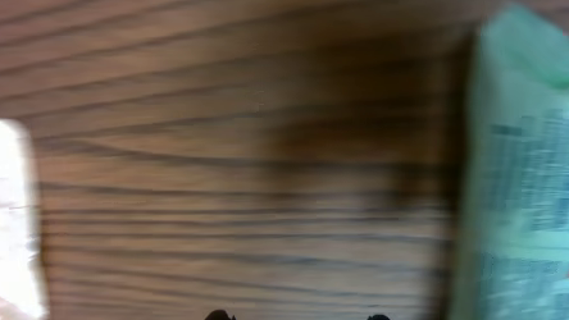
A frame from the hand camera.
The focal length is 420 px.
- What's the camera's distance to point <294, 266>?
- About 12.5 cm.
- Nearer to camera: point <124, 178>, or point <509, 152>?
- Point <509, 152>.
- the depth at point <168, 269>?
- About 13.6 cm.
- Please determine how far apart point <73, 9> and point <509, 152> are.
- About 11.8 cm.
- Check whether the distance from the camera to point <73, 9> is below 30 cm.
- Yes.
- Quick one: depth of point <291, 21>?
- About 10.5 cm.
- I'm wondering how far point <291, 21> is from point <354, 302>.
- About 8.3 cm.
